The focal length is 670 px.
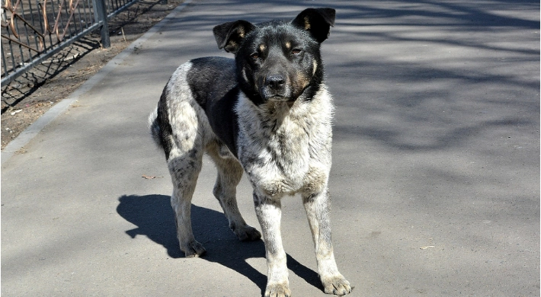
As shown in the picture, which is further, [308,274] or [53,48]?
[53,48]

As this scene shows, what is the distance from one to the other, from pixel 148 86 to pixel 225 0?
24.3 ft

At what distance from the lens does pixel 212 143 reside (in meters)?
4.93

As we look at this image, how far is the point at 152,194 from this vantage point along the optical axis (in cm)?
593

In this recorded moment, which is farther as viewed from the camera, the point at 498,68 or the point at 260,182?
the point at 498,68

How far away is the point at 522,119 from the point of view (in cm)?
697

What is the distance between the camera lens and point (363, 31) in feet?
38.2

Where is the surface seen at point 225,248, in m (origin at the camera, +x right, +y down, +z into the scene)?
(-0.32, 0.73, 4.92)

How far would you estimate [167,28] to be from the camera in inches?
514

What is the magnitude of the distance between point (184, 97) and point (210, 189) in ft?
4.34

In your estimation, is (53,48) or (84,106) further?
(53,48)

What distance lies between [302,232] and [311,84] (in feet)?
4.65

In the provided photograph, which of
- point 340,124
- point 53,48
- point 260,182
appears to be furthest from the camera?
point 53,48

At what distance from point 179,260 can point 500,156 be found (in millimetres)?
3119

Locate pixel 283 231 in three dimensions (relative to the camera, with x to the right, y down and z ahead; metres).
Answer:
(0.10, 0.62, 5.05)

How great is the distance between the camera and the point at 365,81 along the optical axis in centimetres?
870

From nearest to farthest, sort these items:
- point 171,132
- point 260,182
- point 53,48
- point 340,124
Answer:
point 260,182, point 171,132, point 340,124, point 53,48

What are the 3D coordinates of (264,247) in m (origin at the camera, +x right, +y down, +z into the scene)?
(-0.05, 0.72, 4.88)

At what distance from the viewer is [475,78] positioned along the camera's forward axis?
27.9 feet

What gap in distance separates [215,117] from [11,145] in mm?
3558

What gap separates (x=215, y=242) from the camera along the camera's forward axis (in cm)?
505

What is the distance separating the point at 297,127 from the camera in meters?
4.06

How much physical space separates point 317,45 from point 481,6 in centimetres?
1040
